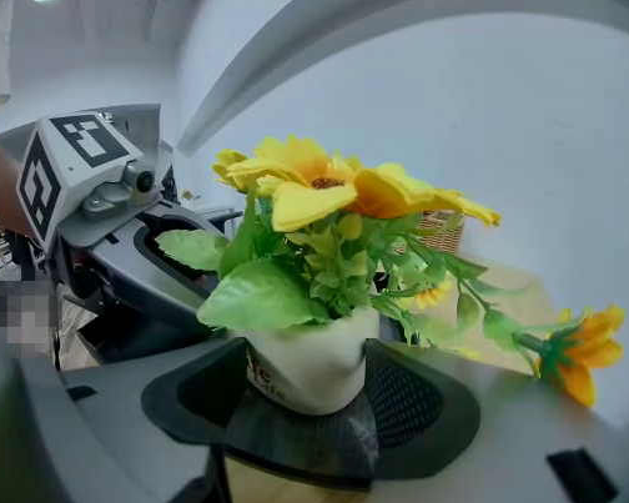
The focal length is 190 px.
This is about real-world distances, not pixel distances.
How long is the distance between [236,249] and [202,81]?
1.520 meters

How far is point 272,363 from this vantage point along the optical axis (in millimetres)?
99

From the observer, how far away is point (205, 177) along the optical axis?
1681 millimetres

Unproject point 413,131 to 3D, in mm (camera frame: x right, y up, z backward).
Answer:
(246, 291, -388)

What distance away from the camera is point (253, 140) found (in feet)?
2.874

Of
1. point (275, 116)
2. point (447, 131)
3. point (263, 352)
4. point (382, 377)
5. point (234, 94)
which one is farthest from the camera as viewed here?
point (234, 94)

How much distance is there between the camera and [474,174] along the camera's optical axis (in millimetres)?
325

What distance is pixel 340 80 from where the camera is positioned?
0.464m

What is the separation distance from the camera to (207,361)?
0.061 metres

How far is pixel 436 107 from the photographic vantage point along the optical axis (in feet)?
1.083

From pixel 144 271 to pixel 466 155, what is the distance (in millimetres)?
544

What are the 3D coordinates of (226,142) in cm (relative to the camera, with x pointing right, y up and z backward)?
(-60.5, 75.5, -112.1)

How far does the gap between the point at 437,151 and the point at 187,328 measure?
533 millimetres

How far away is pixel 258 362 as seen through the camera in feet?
0.372

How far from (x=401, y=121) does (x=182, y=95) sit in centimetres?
220.0

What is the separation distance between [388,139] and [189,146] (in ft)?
8.268

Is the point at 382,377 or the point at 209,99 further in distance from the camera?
the point at 209,99

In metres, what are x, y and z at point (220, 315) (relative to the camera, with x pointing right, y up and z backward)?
(-0.041, -0.028, -0.075)

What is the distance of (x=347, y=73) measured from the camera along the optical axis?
43.7 centimetres

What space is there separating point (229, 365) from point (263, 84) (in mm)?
1070

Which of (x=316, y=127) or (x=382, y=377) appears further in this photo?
(x=316, y=127)

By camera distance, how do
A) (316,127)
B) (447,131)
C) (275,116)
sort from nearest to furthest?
1. (447,131)
2. (316,127)
3. (275,116)

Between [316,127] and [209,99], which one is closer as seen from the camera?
[316,127]
